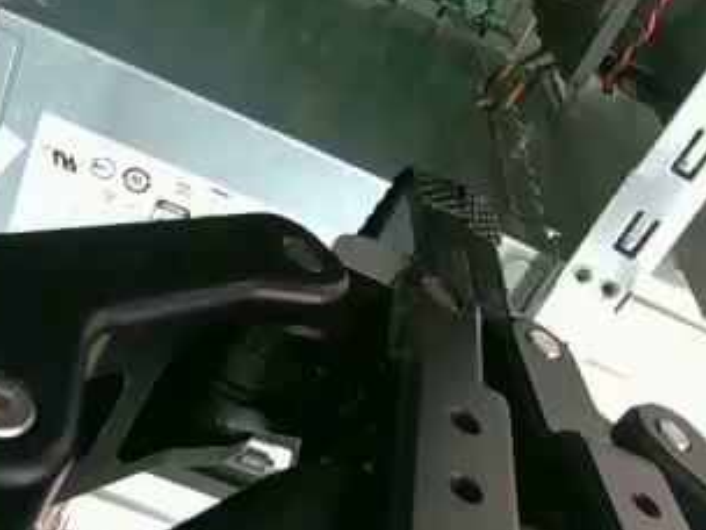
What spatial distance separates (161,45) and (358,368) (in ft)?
0.44

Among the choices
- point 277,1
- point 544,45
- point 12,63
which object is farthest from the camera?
point 277,1

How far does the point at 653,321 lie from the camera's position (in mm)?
421

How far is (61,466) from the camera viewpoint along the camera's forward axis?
2.81 inches

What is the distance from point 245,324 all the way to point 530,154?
0.577ft

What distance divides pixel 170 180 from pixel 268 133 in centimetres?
2.7

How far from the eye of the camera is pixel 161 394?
105 mm

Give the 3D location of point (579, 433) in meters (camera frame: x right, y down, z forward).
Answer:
(0.025, 0.019, 0.103)

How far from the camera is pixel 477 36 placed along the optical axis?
339mm

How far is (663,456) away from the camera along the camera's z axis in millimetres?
111

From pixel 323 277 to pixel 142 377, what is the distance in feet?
0.09

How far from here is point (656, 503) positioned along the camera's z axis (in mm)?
93

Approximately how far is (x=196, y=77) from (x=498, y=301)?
0.369 feet

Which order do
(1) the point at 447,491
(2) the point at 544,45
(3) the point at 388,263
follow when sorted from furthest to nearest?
(2) the point at 544,45, (3) the point at 388,263, (1) the point at 447,491

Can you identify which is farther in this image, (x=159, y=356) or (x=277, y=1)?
(x=277, y=1)

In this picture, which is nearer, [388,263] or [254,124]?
[388,263]

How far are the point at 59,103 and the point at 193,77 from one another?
0.03m

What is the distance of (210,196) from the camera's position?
0.724 feet

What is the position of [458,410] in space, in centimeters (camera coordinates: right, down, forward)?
(1.1, 1.5, 9.5)

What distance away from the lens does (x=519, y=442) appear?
0.359ft

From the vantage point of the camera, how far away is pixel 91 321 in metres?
0.09

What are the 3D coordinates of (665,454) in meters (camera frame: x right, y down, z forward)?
(0.038, 0.023, 0.111)
